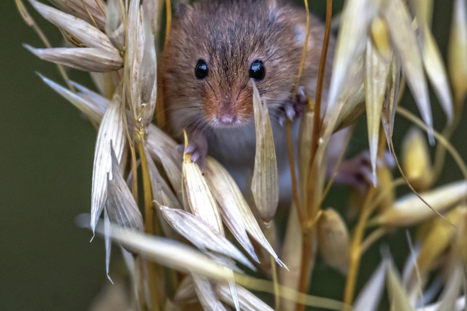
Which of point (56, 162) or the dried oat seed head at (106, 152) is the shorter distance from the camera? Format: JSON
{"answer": "dried oat seed head at (106, 152)"}
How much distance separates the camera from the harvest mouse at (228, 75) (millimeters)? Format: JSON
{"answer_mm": 141}
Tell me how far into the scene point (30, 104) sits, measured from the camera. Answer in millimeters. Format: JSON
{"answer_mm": 159}
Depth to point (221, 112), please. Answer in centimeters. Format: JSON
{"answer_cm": 13.8}
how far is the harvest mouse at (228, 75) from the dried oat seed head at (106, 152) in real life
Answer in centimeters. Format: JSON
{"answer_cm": 3.5}
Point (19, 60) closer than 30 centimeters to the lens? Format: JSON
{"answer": true}
